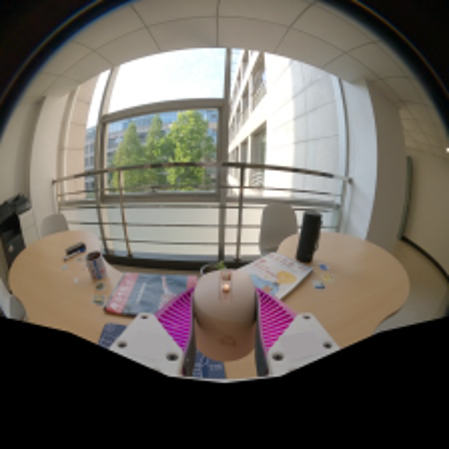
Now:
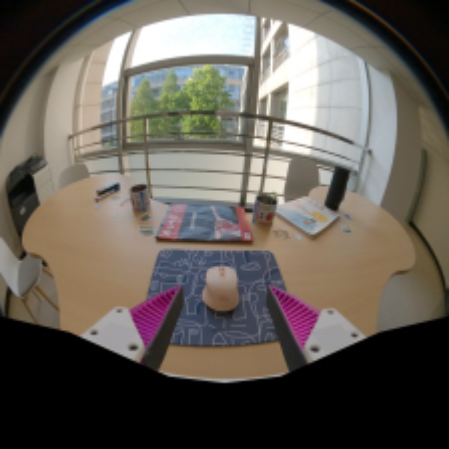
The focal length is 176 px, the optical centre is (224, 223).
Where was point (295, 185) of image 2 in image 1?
[270, 233]
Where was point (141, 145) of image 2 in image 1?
[117, 198]
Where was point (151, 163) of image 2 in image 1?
[127, 217]
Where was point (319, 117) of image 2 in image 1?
[297, 154]
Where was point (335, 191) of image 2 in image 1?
[306, 241]
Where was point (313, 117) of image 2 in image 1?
[291, 155]
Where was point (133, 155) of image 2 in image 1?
[110, 208]
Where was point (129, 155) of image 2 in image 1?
[106, 208]
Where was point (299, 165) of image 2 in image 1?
[273, 211]
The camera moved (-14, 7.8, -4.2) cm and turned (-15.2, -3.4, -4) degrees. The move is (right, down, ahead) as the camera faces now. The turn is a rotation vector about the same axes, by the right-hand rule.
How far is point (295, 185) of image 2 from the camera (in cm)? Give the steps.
In image 1: (270, 233)
Lens distortion: too large to triangulate
Estimated depth ≈ 142.1 cm
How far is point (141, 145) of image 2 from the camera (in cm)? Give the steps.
In image 1: (117, 198)
Lens distortion: too large to triangulate
Estimated depth ≈ 176.8 cm
